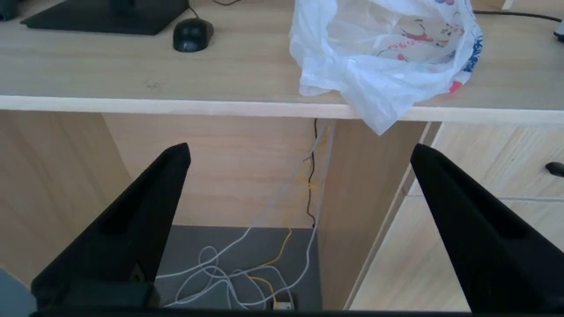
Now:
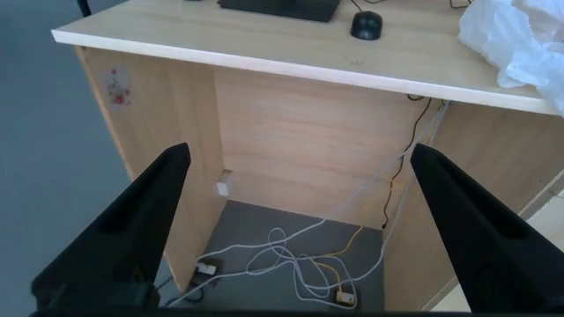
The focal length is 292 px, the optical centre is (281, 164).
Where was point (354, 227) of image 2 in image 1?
[284, 231]
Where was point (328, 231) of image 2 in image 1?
[257, 239]
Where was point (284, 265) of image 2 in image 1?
[216, 286]
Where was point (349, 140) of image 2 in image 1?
[256, 147]
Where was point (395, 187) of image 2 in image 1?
[313, 187]
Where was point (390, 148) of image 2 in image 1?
[299, 149]
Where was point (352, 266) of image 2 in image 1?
[286, 273]
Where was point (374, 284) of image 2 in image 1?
[311, 287]
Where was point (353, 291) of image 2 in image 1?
[290, 298]
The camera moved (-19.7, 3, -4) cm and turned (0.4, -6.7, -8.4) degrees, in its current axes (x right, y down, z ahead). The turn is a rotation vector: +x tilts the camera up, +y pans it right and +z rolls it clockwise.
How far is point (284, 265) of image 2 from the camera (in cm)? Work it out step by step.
In image 1: (216, 286)
Lens distortion: small
With the camera's turn undone = (216, 286) rotated by (-0.4, 6.7, 8.4) degrees = (234, 278)
Parallax in x = 234 − 284 = -50 px
Pixels from centre = 234 − 281 = -47 px
Depth = (focal length × move right − pixels from centre × move ahead) / parallax = (292 × (-19.7) − (-47) × (-4)) / (-50) = (-5752.4 − 188) / (-50) = -5940.4 / (-50) = 118.8 cm
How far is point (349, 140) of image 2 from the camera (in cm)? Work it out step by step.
In image 1: (256, 147)
Lens distortion: small
With the camera's turn undone = (256, 147) rotated by (-0.4, 6.7, 8.4) degrees = (293, 148)
Parallax in x = 293 − 349 = -56 px
Pixels from centre = 293 − 281 = 12 px
Depth = (focal length × move right − pixels from centre × move ahead) / parallax = (292 × (-19.7) − 12 × (-4)) / (-56) = (-5752.4 − (-48)) / (-56) = -5704.4 / (-56) = 101.9 cm
